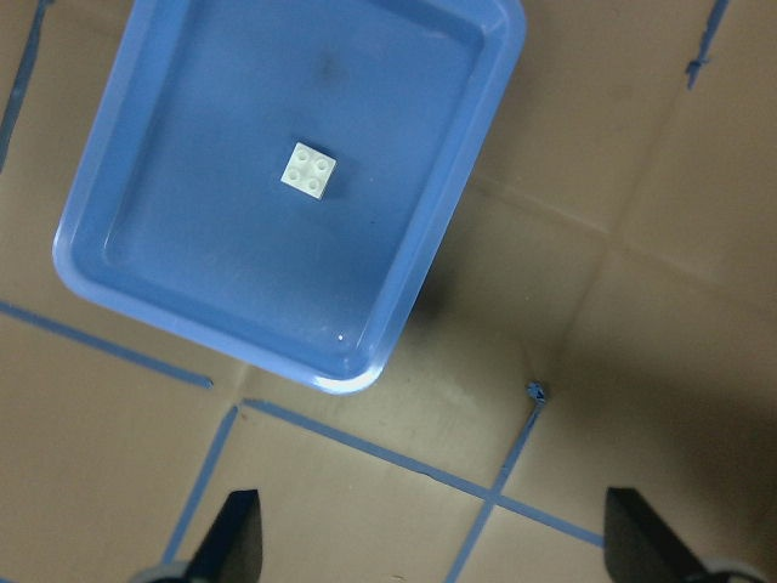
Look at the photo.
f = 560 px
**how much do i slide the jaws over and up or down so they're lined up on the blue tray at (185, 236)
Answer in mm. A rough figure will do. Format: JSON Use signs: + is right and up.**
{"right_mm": -179, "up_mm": 70}

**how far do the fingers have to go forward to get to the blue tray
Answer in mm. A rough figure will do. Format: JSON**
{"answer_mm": 297}

